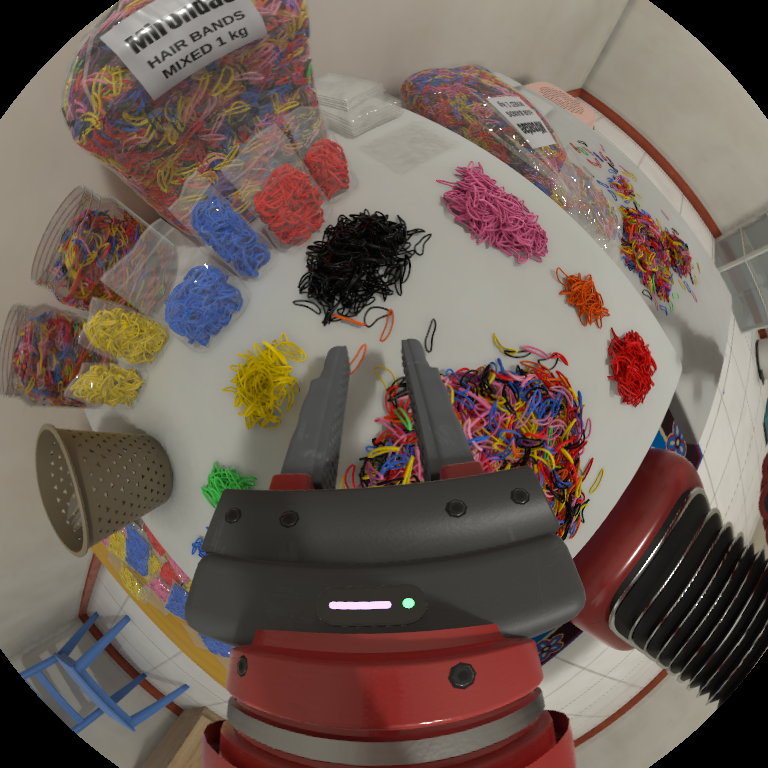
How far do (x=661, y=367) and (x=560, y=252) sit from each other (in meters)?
0.19

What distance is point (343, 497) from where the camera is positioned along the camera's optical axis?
0.06m

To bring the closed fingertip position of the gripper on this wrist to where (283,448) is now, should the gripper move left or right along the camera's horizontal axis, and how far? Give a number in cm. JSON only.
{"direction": "left", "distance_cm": 7.8}

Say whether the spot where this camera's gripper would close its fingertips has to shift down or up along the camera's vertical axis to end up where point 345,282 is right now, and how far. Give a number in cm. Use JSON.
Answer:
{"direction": "up", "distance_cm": 6.2}

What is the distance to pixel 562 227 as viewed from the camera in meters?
0.23

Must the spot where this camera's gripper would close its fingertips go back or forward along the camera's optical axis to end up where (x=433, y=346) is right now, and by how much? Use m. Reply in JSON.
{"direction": "forward", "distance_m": 0.055}

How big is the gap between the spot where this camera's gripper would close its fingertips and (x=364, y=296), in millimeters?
73

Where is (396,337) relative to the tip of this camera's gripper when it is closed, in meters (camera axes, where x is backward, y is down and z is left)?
(-0.056, -0.020, -0.015)

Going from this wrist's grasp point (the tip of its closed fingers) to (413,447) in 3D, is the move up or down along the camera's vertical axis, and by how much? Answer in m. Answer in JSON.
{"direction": "down", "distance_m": 0.063}

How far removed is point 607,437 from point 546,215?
24.0 centimetres

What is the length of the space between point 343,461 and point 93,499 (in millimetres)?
204

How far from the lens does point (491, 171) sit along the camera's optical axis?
9.27 inches

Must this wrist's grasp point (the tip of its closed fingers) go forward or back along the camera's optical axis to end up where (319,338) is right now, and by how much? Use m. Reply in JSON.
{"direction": "forward", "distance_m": 0.057}

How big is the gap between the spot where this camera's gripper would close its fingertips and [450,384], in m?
0.07

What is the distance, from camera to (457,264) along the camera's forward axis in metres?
0.23

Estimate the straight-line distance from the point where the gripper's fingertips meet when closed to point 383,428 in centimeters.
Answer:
7.3

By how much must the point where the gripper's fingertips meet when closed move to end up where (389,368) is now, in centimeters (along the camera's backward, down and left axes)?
(-5.4, 0.5, -1.0)

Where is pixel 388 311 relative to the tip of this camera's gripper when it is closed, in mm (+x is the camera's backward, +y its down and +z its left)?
(-57, -42, -9)

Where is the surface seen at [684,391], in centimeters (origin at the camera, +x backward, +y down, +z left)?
(-26.1, 1.2, -47.6)

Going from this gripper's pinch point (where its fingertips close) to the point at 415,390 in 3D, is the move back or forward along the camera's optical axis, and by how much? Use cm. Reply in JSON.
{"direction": "back", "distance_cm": 5.2}
